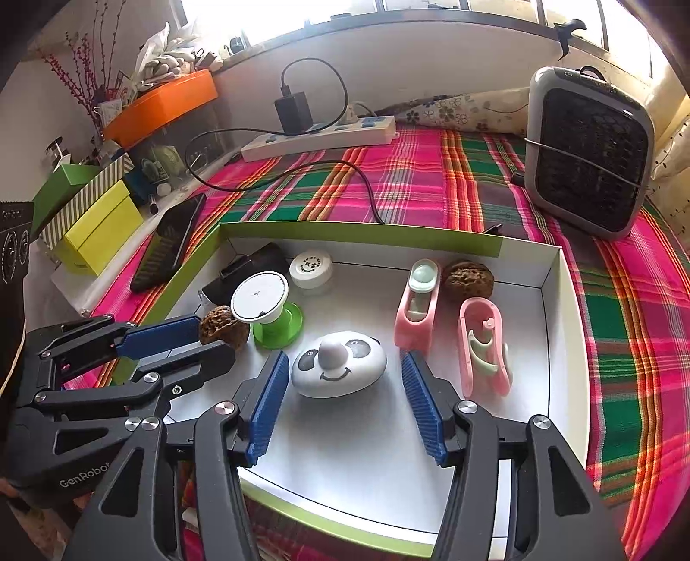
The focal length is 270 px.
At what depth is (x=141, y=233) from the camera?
34.7 centimetres

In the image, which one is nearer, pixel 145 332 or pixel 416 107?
pixel 145 332

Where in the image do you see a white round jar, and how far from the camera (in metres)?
[312, 269], 0.160 metres

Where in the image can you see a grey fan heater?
(589, 151)

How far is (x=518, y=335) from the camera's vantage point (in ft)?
0.40

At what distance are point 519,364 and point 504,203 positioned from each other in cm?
15.4

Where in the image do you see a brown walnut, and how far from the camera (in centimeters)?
(222,330), 13.6 centimeters

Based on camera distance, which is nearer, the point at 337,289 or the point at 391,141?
the point at 337,289

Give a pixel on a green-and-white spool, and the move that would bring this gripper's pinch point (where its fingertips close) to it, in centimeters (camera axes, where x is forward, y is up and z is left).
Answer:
[268,310], offset (-0.2, 2.6, 3.8)

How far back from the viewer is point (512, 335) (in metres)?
0.12

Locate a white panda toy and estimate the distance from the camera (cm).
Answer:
(339, 370), 11.0 cm

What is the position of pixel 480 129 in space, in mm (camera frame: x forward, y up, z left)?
(311, 244, -211)

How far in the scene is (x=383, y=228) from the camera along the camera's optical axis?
14.9cm

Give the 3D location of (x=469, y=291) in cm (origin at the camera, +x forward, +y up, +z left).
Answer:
(12.5, -0.1, -6.5)

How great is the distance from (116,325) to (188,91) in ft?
1.57

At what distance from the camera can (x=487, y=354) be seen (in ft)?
0.35

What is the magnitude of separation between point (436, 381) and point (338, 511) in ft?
0.24

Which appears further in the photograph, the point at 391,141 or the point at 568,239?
the point at 391,141

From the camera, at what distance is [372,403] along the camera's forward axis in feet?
0.39

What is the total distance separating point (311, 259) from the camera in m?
0.17

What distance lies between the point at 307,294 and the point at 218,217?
193 millimetres

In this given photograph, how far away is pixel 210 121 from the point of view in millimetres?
442
